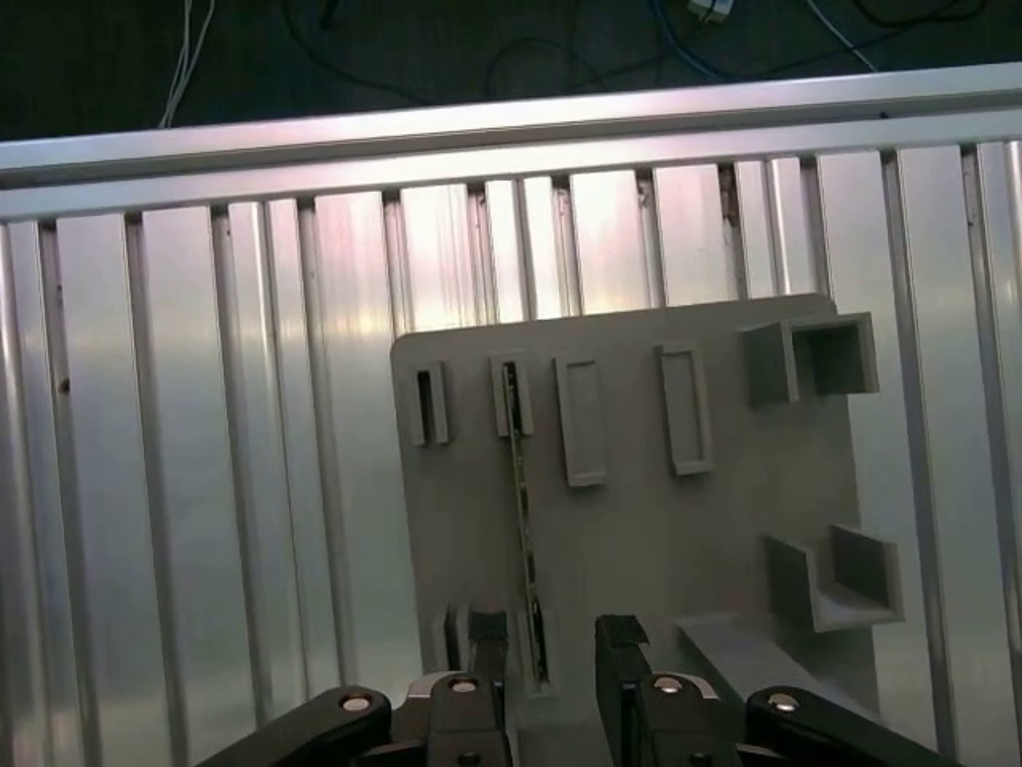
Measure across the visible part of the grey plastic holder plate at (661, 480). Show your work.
Real size ≈ 20.4 cm
Edge pixels: (413, 558), (856, 513)
Size in pixels = √((856 − 413)² + (558 − 513)²) = 445 px
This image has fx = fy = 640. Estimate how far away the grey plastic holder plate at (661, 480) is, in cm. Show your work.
Depth = focal length × real size ÷ size in pixels = 640 × 20.4 ÷ 445 = 29.3 cm
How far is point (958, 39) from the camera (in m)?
1.17
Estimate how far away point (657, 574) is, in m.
0.29
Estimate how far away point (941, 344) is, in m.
0.30
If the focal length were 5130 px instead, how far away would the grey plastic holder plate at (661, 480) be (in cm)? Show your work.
Depth = focal length × real size ÷ size in pixels = 5130 × 20.4 ÷ 445 = 235.2 cm
